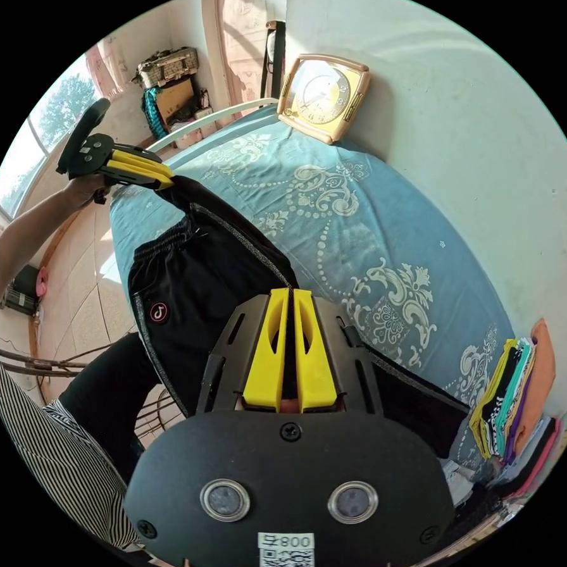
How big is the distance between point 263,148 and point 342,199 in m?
0.383

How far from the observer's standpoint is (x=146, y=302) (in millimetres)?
346

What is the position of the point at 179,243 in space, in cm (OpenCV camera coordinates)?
(-25.7, -10.1, 39.5)

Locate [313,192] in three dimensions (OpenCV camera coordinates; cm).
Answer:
(8.6, -26.9, 48.5)

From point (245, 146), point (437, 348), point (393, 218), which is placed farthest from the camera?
point (245, 146)

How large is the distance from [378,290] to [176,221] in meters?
0.587

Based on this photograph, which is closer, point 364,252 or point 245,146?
point 364,252

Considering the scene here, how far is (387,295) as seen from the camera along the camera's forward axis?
1.226ft

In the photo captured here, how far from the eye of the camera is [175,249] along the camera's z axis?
393 mm

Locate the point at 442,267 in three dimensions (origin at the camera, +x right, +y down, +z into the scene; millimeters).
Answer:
(457, -57, 388)

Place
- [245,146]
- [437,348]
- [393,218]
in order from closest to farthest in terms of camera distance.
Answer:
[437,348]
[393,218]
[245,146]

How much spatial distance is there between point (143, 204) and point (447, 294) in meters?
1.035

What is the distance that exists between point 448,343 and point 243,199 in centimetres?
69.4

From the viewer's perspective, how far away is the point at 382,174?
1.690 feet

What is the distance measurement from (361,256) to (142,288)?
545 mm

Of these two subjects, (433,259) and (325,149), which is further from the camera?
(325,149)

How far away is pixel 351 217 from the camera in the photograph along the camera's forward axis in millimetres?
451

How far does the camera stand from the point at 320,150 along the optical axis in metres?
0.562

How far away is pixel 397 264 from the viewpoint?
39.7 cm

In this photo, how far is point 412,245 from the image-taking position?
0.414 m

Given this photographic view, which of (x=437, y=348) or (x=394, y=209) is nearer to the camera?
(x=437, y=348)

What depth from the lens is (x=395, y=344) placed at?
0.336m

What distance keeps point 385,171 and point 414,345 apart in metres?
0.599
